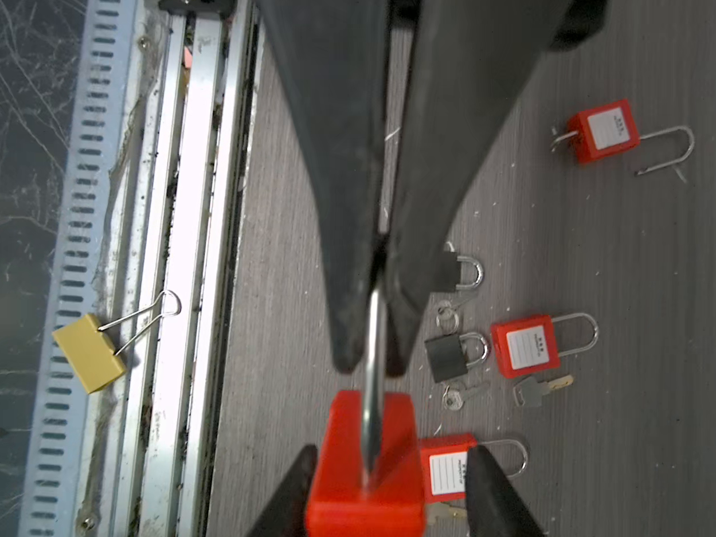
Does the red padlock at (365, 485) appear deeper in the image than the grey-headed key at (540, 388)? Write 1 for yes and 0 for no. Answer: 0
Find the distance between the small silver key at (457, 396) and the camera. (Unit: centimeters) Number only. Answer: 31.8
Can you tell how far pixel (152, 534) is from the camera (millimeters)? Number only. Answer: 330
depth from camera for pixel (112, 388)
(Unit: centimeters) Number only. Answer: 32.9
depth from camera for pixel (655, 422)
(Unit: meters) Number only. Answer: 0.310
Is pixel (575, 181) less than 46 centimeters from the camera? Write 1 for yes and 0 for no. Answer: 1
